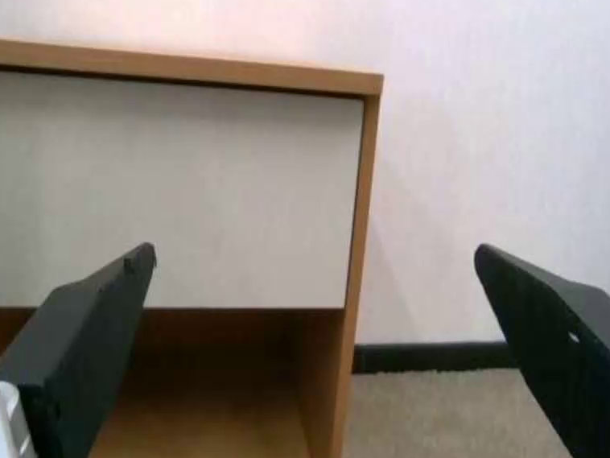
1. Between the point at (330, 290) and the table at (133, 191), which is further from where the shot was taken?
point at (330, 290)
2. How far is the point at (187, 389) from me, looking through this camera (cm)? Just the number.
58.4
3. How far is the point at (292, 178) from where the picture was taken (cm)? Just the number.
32.2
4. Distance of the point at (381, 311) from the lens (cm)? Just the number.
74.8
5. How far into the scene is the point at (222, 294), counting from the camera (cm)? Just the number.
33.9
